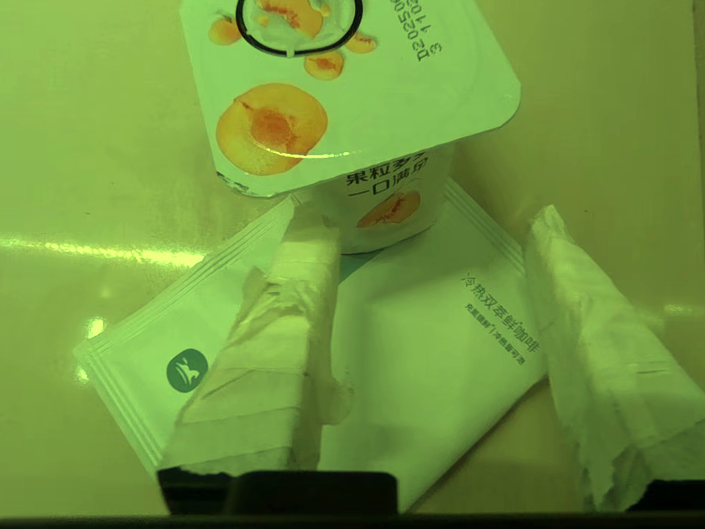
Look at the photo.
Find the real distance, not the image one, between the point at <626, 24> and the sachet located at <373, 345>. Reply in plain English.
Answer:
They're about 0.147 m apart.
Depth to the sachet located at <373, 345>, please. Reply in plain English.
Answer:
About 0.146 m.
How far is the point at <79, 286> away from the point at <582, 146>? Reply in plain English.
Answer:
Straight line: 0.172 m.
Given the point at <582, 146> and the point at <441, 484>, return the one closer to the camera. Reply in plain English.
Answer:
Going with the point at <441, 484>.
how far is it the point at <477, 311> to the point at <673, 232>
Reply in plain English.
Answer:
Looks like 0.069 m.
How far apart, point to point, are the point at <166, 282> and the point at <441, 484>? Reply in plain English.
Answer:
approx 0.105 m
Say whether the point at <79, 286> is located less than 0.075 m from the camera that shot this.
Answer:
No
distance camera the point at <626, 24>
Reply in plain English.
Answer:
About 0.172 m.
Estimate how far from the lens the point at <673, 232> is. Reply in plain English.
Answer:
About 0.150 m.
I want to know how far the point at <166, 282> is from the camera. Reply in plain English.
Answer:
About 0.165 m.
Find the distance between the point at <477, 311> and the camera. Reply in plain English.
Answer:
Roughly 0.145 m.
